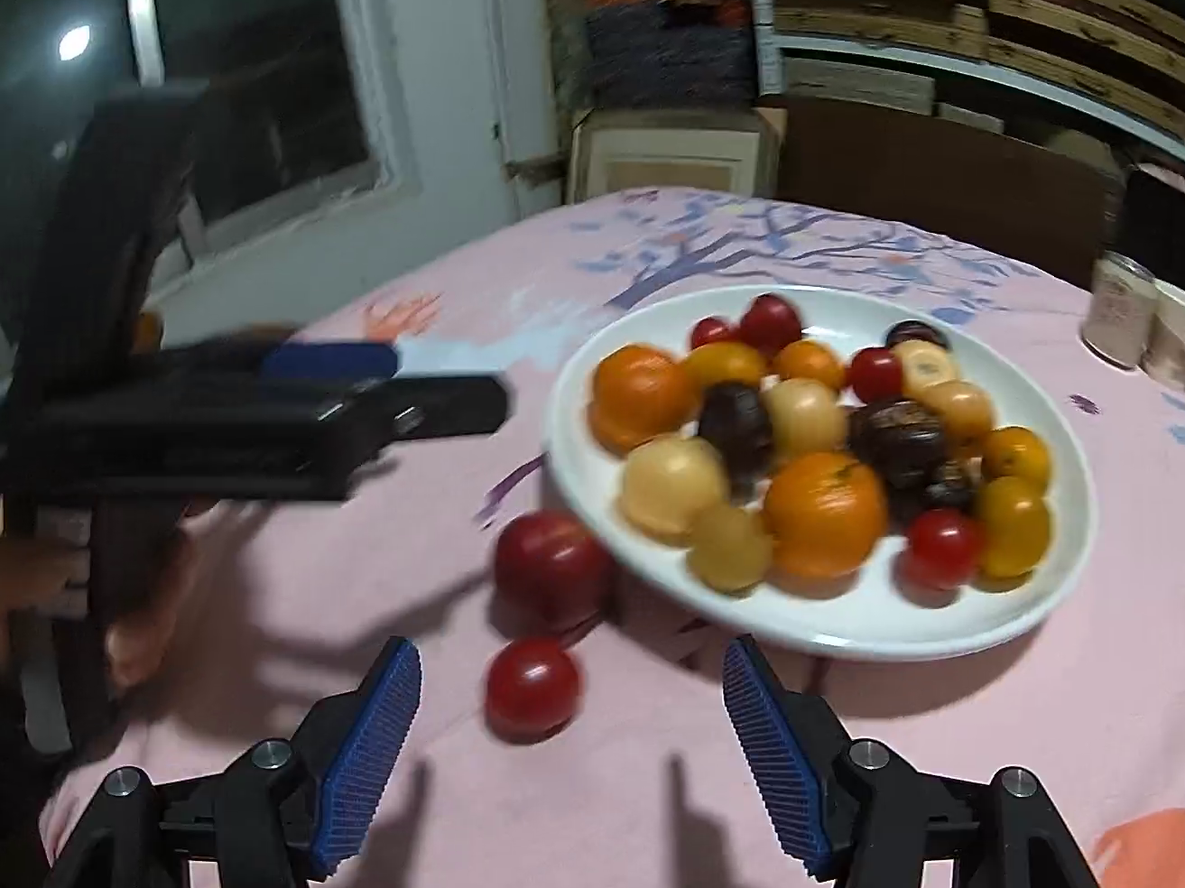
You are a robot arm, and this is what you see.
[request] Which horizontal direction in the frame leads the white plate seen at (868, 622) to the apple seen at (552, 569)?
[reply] left
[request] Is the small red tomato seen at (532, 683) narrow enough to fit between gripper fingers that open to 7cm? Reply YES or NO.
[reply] YES
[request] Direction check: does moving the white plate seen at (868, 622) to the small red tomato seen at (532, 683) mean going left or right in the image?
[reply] left
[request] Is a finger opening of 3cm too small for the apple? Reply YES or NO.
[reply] YES
